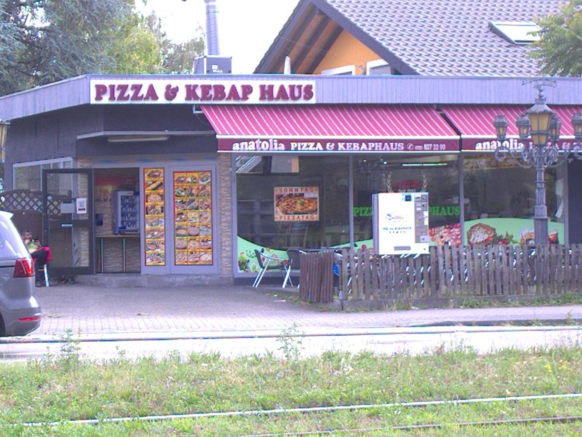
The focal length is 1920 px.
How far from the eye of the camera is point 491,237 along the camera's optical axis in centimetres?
3820

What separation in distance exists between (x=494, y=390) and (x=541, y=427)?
8.35 ft

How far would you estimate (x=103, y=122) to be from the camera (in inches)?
1472

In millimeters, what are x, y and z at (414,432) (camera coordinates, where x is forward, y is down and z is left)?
(13012, 1437, -837)

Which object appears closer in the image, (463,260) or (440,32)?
(463,260)

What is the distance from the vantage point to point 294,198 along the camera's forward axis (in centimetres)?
3701

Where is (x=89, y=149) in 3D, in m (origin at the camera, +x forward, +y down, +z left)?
(37.96, -1.37, 4.00)

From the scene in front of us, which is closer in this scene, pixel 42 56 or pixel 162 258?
pixel 162 258

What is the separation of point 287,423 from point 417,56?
103ft

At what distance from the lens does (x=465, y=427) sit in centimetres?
1320

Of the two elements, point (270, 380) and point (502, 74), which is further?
point (502, 74)

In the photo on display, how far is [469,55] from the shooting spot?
45162 mm

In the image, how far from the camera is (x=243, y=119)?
115ft

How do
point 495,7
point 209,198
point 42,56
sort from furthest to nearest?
point 42,56
point 495,7
point 209,198

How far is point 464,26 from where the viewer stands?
156 feet

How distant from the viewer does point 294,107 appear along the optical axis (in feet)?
117

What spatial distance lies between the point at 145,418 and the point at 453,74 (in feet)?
99.5

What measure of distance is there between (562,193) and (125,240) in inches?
384

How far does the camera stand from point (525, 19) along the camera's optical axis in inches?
1922

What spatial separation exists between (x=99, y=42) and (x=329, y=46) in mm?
13753

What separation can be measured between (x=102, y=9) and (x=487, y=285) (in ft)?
105

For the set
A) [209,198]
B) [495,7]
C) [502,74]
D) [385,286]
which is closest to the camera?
[385,286]

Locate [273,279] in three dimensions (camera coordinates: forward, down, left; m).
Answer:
(36.53, 1.15, 0.33)
